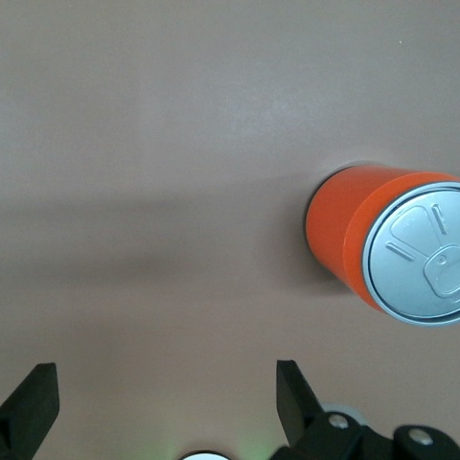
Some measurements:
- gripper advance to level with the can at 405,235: 0.24 m.
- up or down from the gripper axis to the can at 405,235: Up.
